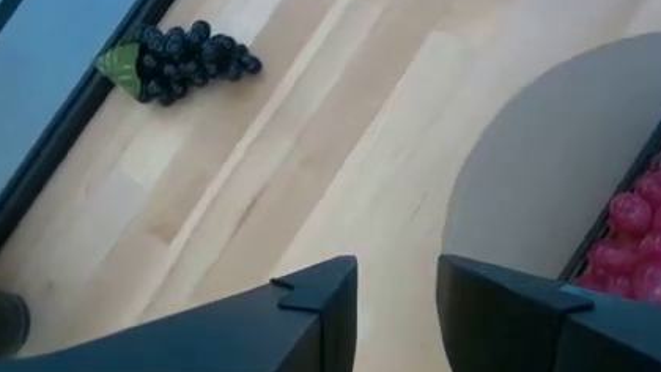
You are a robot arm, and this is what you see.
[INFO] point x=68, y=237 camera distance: 49 cm
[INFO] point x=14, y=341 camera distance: 46 cm
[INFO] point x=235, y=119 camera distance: 47 cm
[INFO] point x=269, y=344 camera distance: 5 cm
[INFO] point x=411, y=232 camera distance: 42 cm
